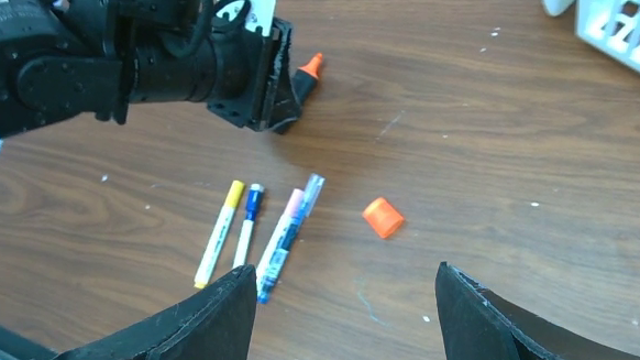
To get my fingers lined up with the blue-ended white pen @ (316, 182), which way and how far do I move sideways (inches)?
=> 1.3 to the left
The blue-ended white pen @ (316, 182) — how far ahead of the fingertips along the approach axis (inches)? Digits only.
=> 9.3
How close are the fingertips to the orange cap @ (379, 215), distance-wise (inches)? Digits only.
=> 10.3
